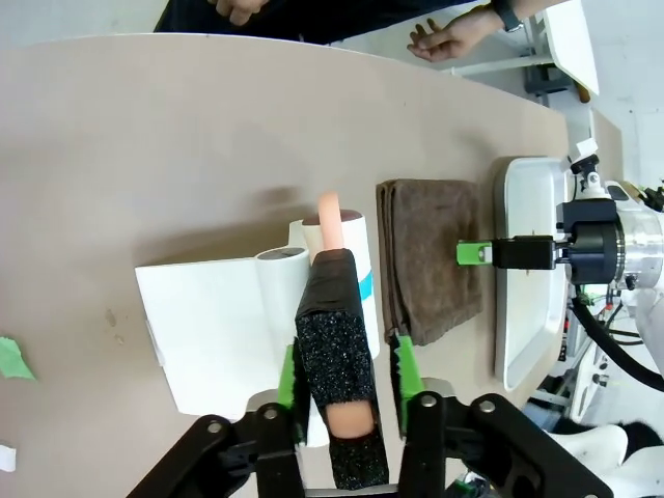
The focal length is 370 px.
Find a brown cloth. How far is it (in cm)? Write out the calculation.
Position in the image: (432, 295)
Opposite edges: (427, 181), (431, 342)
Size in pixels = √((431 − 427)² + (342 − 181)²) = 161 px
Physical size ≈ 16.4 cm
Distance from the camera = focal length × physical size / size in pixels = 370 × 16.4 / 161 = 37.7 cm
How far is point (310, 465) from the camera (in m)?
0.311
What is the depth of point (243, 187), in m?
0.241
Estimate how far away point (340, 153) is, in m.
0.292
